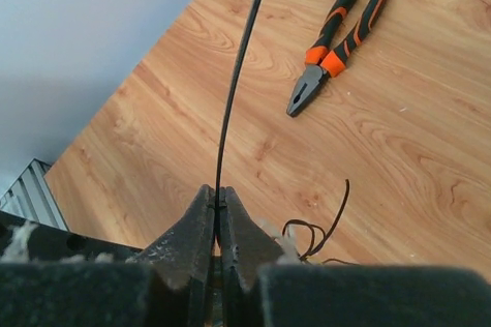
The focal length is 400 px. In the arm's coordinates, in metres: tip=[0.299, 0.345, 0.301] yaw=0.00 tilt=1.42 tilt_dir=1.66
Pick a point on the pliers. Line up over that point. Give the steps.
Pliers: at (325, 62)
Going straight down, the gripper lands at: (372, 302)
Offset right in the image ≈ -0.001 m
Offset up in the image ≈ 0.262 m
Image right, in the arm's axes = (cos(yaw), sin(yaw)) = (cos(0.00), sin(0.00)) = (1.000, 0.000)
Image up, in the arm's axes = (-sin(yaw), cos(yaw)) = (0.000, 1.000)
Move = offset right · image right + offset up · image up = -0.001 · (1.000, 0.000) + 0.262 · (0.000, 1.000) = (-0.001, 0.262) m
New position = tip + move = (0.299, 0.345) + (-0.001, 0.262) = (0.298, 0.607) m
Distance to move = √((-0.001)² + 0.262²) = 0.262 m
Lined up before moving (within 0.02 m)? 0.262 ≥ 0.02, so no
